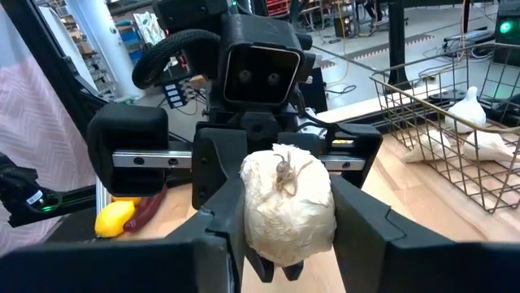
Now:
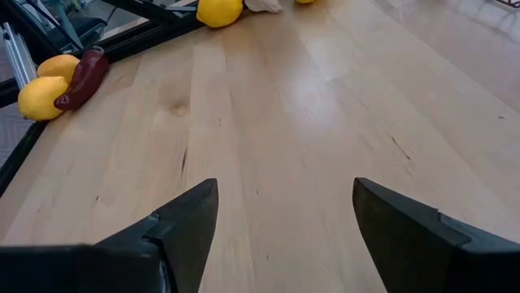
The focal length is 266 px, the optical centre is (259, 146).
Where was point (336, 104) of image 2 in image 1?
hidden
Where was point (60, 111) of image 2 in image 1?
[122, 231]
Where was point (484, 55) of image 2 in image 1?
hidden
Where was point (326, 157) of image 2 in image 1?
out of view
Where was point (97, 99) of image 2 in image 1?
[155, 225]
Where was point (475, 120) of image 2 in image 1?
out of view
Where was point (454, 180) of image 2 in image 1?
out of view
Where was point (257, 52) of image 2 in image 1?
hidden
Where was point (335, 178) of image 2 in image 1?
out of view
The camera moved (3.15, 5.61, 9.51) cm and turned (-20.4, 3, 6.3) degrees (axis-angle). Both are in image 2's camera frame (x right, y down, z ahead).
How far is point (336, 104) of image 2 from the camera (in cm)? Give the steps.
Match in image 1: hidden, so can't triangulate
Estimated depth ≈ 22.1 cm
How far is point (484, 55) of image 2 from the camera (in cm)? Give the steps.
Match in image 1: hidden, so can't triangulate
Estimated depth ≈ 20.5 cm
